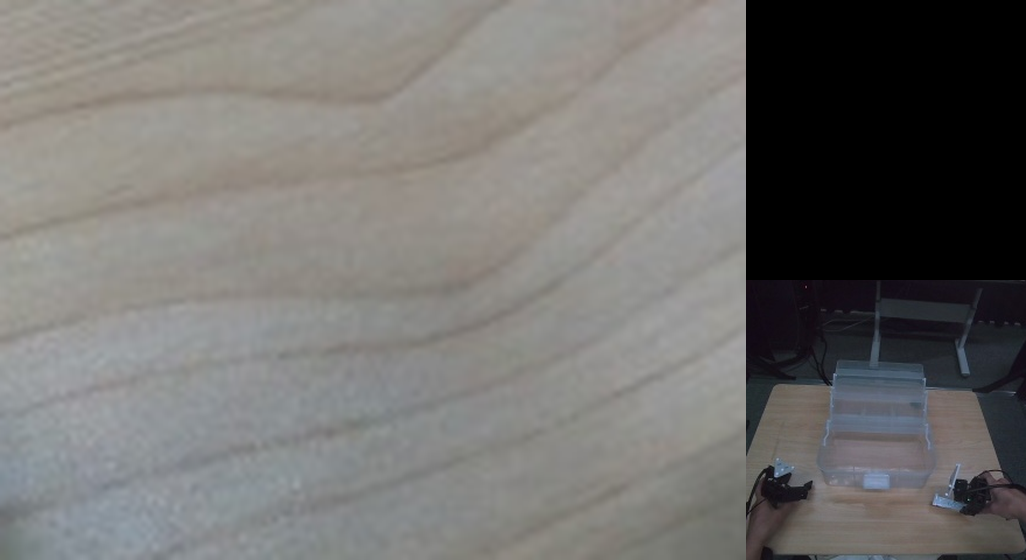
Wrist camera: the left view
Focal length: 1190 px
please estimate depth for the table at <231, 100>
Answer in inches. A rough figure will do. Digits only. 6
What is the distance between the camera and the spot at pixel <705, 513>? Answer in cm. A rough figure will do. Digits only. 14
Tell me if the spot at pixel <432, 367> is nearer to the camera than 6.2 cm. no
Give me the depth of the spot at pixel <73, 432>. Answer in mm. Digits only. 132
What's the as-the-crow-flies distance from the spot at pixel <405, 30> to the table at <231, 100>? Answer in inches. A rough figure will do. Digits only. 1
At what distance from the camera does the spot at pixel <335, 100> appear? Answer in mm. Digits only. 159
